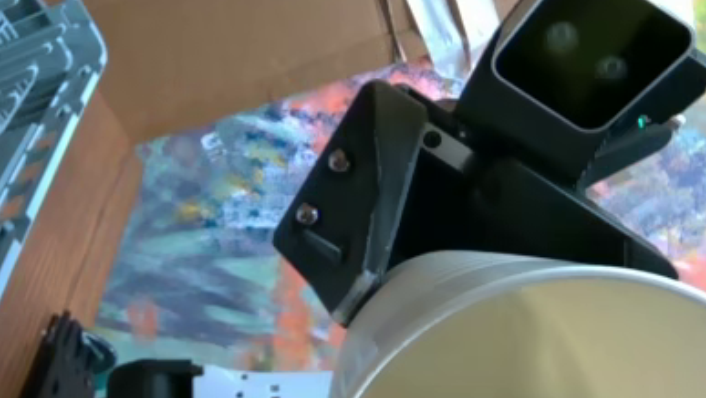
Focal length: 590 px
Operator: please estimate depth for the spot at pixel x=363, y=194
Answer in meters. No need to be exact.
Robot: Around 0.17 m.
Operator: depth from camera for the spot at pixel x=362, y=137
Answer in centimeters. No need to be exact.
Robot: 18 cm.
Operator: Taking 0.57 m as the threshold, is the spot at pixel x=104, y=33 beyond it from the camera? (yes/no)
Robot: yes
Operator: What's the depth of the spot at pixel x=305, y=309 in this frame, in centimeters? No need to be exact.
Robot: Looks like 116 cm.
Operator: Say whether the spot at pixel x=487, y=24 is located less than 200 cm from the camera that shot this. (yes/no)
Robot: yes
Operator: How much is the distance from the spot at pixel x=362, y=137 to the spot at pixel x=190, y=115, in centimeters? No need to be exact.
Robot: It's about 78 cm.
